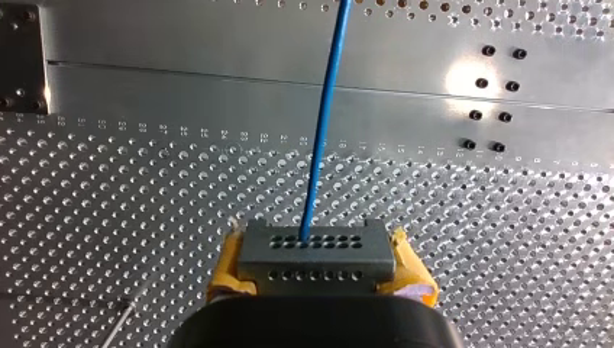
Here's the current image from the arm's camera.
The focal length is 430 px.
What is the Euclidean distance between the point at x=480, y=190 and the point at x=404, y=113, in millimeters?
about 117 millimeters
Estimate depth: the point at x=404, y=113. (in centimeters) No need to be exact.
about 43 centimeters
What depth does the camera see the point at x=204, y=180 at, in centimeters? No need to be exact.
about 45 centimeters
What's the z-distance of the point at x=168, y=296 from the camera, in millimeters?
about 491 millimeters
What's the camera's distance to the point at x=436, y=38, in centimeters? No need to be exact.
about 41 centimeters
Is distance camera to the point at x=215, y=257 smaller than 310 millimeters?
nope
